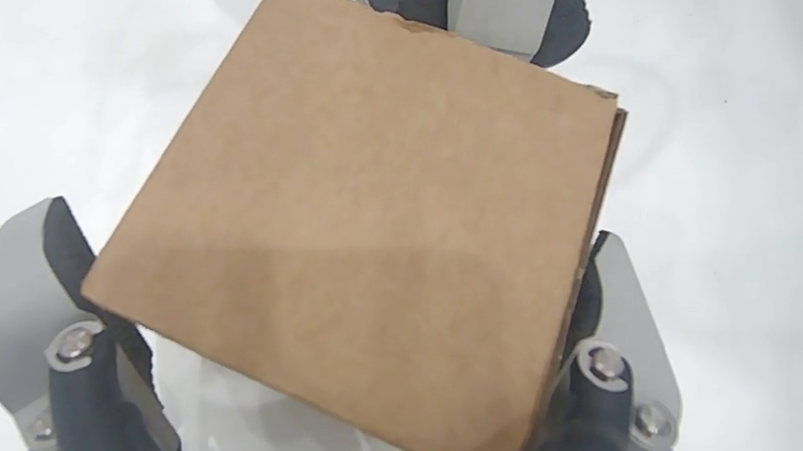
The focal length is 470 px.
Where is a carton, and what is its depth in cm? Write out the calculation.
Position in the image: (361, 235)
Edge pixels: (174, 137), (573, 299)
Size in the image = √((573 − 174)² + (299 − 137)²) = 431 px
Physical size ≈ 8.2 cm
Distance = focal length × physical size / size in the image = 470 × 8.2 / 431 = 8.9 cm
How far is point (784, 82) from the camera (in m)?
0.201
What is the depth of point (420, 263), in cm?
8.4
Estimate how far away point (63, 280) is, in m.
0.083
